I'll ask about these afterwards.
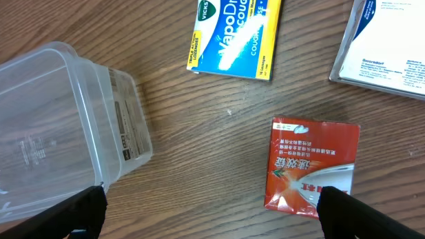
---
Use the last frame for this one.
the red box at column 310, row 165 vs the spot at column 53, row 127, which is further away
spot at column 53, row 127
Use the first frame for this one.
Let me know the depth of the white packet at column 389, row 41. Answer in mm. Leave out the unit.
169
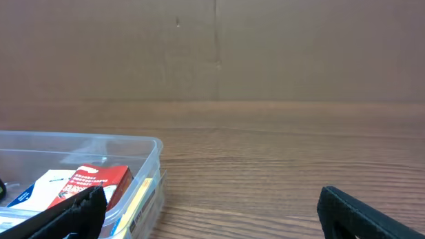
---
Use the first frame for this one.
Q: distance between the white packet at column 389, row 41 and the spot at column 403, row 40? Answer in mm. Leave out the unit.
9
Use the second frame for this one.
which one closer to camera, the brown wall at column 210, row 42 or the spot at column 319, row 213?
spot at column 319, row 213
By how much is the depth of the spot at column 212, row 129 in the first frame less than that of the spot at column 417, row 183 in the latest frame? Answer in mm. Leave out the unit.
79
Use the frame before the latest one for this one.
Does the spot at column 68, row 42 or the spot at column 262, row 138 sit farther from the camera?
spot at column 68, row 42
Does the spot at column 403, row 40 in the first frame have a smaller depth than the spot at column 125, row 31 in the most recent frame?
Yes
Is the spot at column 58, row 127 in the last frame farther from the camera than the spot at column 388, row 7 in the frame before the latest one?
Yes
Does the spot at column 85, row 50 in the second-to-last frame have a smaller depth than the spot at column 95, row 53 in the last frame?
Yes
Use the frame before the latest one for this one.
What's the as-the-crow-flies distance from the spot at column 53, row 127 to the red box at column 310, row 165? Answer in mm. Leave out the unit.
330
